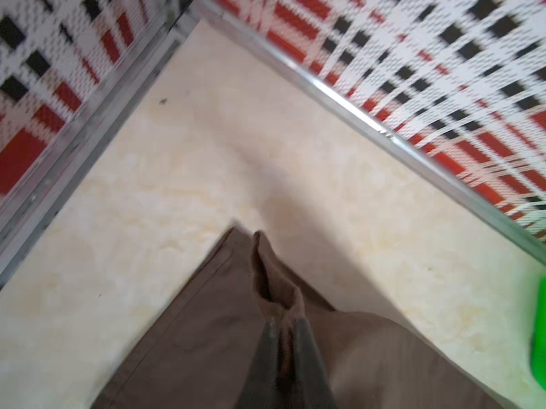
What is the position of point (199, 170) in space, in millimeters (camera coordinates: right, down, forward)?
(-88, -39, 283)

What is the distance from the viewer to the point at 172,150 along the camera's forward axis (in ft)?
0.910

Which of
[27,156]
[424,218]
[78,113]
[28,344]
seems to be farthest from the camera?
[424,218]

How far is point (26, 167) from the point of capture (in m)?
0.274

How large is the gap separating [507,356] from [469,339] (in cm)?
9.6

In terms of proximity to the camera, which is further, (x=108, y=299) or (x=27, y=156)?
(x=27, y=156)

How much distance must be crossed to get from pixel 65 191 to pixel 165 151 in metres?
0.105

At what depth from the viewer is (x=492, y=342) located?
1.222ft

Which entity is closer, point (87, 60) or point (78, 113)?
point (87, 60)

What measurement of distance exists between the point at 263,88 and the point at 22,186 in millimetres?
306

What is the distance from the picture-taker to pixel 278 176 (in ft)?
1.015

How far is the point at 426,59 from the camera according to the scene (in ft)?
0.959

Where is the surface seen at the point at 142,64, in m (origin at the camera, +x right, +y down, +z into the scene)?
(-0.169, -0.171, 0.306)

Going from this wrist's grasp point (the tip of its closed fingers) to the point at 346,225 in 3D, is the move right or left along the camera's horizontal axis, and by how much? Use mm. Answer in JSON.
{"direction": "right", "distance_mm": 101}

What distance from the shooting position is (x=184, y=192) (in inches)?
10.78

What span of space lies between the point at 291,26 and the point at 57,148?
0.341 metres

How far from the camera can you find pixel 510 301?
1.312 feet

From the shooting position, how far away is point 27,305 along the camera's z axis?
222 mm

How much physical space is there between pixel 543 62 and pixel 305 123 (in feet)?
0.902

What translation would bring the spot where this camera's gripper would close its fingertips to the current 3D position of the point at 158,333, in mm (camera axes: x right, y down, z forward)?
(-123, 75, 149)

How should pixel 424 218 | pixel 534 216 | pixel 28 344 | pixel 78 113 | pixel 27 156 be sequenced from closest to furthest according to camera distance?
pixel 28 344, pixel 27 156, pixel 78 113, pixel 424 218, pixel 534 216

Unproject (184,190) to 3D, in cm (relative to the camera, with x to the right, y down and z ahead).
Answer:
(-10.3, -1.6, 27.4)

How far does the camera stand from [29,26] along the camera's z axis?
0.206 meters

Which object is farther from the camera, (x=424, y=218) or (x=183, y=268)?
(x=424, y=218)

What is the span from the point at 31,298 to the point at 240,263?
0.634ft

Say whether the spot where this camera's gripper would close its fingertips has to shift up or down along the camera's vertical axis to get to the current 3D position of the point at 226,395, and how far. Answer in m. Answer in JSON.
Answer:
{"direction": "down", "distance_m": 0.143}

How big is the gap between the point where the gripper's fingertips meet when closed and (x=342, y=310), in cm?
24.3
